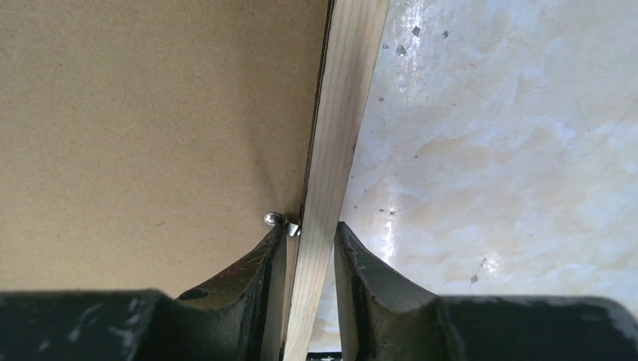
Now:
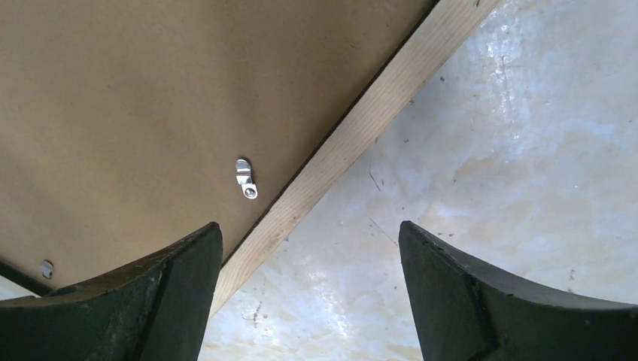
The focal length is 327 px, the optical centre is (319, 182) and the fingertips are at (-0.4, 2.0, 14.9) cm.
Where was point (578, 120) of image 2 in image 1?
[550, 119]
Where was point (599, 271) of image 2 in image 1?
[504, 261]
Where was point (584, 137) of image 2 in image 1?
[548, 137]
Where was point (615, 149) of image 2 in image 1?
[565, 154]
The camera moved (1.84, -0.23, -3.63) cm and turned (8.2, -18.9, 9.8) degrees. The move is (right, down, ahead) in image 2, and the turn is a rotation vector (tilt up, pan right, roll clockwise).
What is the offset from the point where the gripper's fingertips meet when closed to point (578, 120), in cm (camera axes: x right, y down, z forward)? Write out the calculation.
Same point in image 1: (550, 119)
Lens distortion: small
With the camera's turn undone = (550, 119) rotated by (-8.2, 18.9, -9.8) degrees = (739, 90)
Disparity in x = 739 - 578 = 161 px
Pixels from centre = 739 - 319 = 420 px
Depth = (focal length · move right - pixels from centre · move ahead) / disparity = (327 · 1.84 - 420 · (-3.63)) / 161 = (601.68 - (-1524.6)) / 161 = 2126.28 / 161 = 13.2 cm
Right of the camera = (x - centre x) · depth / focal length = (578 - 319) · 13.2 / 327 = 10.5 cm
Down from the camera = (y - centre y) · depth / focal length = (120 - 182) · 13.2 / 327 = -2.5 cm
From the fingertips = (right, down, depth) - fingertips = (10.5, -2.5, 13.2) - (-0.4, 2.0, 14.9) = (10.9, -4.5, -1.7) cm
Would closing now pinch that exact spot? no
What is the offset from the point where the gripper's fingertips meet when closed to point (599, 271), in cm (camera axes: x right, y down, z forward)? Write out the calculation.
Same point in image 1: (504, 261)
Lens distortion: small
With the camera's turn undone = (504, 261) rotated by (-8.2, 18.9, -9.8) degrees = (725, 291)
Disparity in x = 725 - 599 = 126 px
Pixels from centre = 725 - 319 = 406 px
Depth = (focal length · move right - pixels from centre · move ahead) / disparity = (327 · 1.84 - 406 · (-3.63)) / 126 = (601.68 - (-1473.78)) / 126 = 2075.46 / 126 = 16.5 cm
Right of the camera ≈ 14.4 cm
Down from the camera ≈ 4.5 cm
From the fingertips = (right, down, depth) - fingertips = (14.4, 4.5, 16.5) - (-0.4, 2.0, 14.9) = (14.8, 2.5, 1.6) cm
Would closing now pinch that exact spot? no
